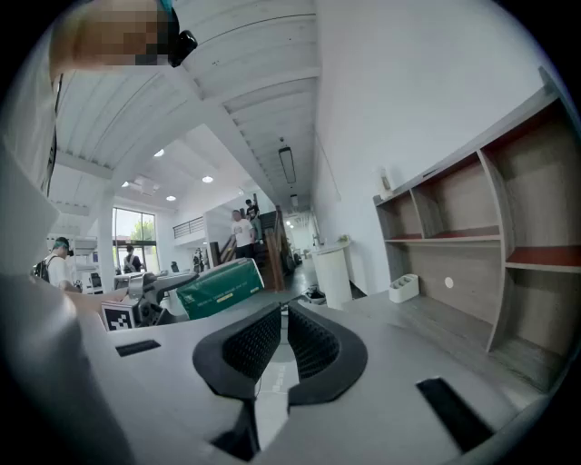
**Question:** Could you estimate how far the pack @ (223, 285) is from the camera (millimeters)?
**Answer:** About 235 mm.

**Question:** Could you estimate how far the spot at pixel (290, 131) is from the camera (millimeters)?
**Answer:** About 2021 mm.

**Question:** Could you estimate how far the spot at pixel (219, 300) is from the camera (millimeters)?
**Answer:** About 226 mm.

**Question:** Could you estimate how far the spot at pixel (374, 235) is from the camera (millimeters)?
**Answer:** About 1075 mm.

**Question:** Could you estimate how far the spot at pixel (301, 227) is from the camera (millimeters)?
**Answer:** About 5300 mm.

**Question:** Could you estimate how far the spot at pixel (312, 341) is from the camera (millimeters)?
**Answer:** About 73 mm.

